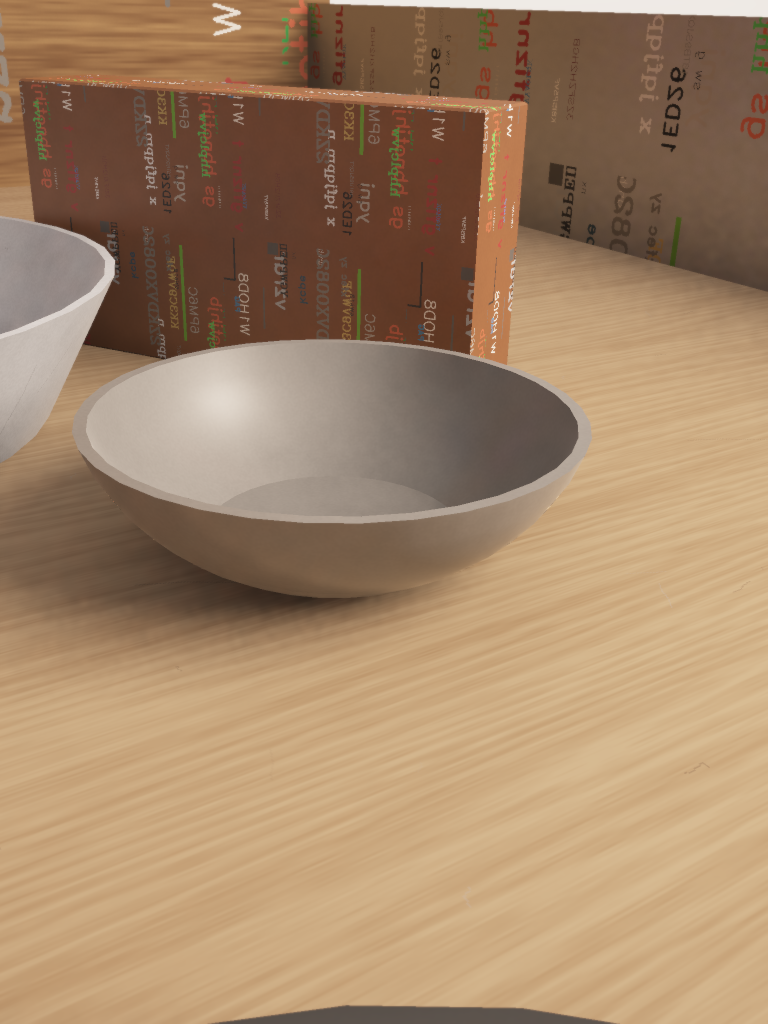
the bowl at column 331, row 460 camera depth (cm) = 29.6
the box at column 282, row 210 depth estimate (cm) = 35.1
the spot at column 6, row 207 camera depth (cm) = 67.1
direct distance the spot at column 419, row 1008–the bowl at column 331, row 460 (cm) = 19.3
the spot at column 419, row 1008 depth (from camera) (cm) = 11.7
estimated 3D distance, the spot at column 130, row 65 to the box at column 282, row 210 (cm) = 48.2
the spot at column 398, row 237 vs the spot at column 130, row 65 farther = spot at column 130, row 65
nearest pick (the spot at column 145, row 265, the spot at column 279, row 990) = spot at column 279, row 990
